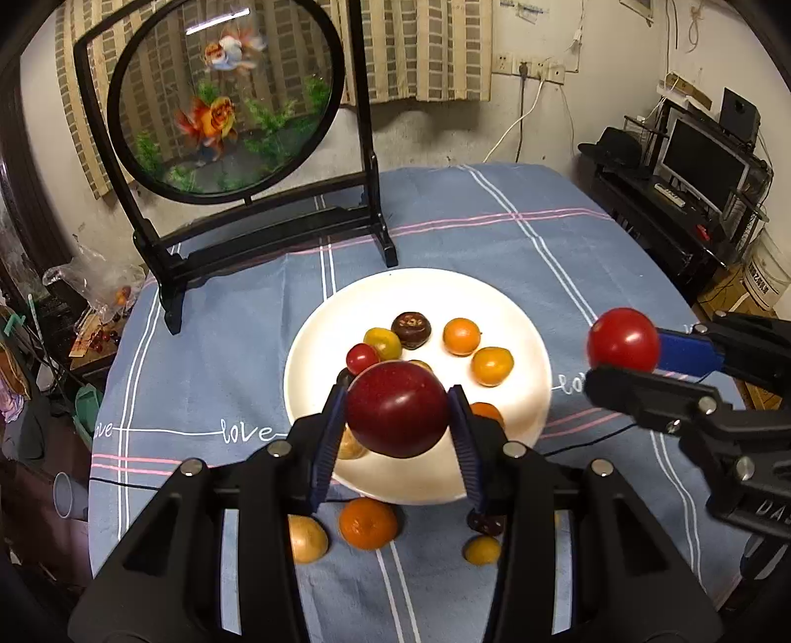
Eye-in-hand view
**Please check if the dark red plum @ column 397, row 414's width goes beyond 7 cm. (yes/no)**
No.

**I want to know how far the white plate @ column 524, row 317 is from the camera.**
30.1 cm.

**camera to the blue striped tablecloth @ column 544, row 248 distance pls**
40.5 cm.

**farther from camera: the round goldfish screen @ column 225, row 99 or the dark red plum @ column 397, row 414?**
The round goldfish screen.

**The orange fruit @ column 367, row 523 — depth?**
18.8 cm.

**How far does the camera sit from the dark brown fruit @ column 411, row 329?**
31.0 cm.

